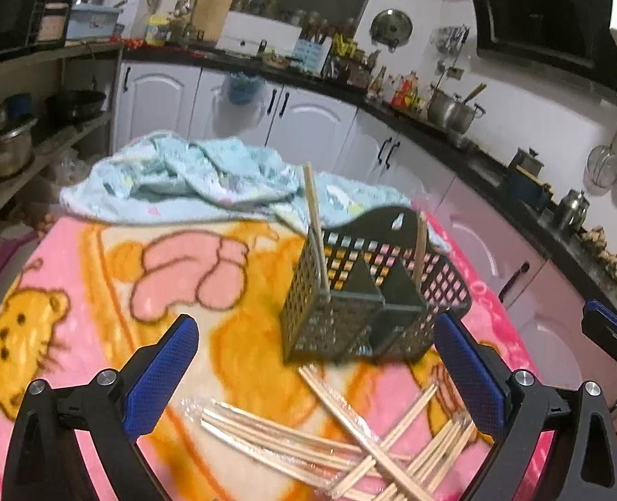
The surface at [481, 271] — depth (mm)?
642
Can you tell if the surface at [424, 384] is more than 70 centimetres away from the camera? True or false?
false
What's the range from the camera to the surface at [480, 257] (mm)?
652
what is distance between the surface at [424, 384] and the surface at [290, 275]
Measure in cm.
22.3
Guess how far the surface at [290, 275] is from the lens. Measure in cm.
38.2
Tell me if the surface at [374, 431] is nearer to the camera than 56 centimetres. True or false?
true
